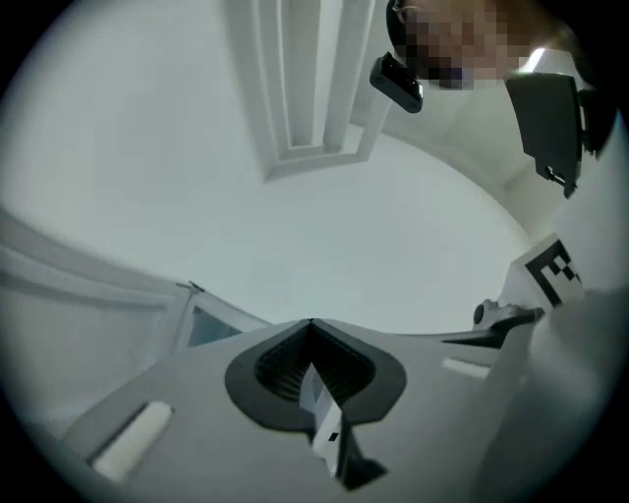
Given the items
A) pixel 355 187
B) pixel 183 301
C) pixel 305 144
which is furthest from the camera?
pixel 305 144

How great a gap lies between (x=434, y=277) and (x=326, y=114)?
107.4cm

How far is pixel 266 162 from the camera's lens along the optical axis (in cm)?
73.4

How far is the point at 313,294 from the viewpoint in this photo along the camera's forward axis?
574 millimetres

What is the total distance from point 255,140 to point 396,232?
2.672 ft

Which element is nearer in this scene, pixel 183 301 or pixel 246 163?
pixel 183 301

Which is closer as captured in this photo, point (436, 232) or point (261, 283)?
point (261, 283)

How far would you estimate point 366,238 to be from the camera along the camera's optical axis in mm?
676

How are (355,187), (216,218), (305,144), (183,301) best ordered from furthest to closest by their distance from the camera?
(305,144) > (355,187) > (216,218) > (183,301)

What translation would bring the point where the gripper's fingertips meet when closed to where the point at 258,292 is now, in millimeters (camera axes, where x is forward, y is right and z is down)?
(454, -221, 122)

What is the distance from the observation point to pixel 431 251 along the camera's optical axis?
26.16 inches

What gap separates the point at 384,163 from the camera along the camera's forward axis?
0.907 meters

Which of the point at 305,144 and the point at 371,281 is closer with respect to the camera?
the point at 371,281

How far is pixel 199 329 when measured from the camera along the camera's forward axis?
0.719 feet

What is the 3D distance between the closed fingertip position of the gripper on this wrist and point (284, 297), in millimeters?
489

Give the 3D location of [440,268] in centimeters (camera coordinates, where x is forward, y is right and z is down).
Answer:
(62.8, 66.8, 10.5)

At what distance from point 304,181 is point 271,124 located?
14.07 inches

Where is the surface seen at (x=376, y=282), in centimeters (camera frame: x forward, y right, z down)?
(60.0, 27.8, 14.6)

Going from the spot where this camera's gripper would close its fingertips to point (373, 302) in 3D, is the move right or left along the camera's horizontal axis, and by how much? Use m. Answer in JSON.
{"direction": "right", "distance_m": 0.248}

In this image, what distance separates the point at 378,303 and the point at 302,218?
0.512 m

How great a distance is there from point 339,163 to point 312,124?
32.1 centimetres

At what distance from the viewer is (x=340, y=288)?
23.11 inches

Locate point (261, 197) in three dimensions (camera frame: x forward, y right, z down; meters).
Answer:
(0.745, -0.267, -0.269)

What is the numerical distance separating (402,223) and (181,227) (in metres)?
0.953

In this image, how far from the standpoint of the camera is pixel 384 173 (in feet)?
2.840

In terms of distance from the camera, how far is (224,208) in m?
0.547

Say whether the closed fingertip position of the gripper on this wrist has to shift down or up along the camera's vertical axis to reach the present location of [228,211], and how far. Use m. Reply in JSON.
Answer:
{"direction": "up", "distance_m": 0.211}
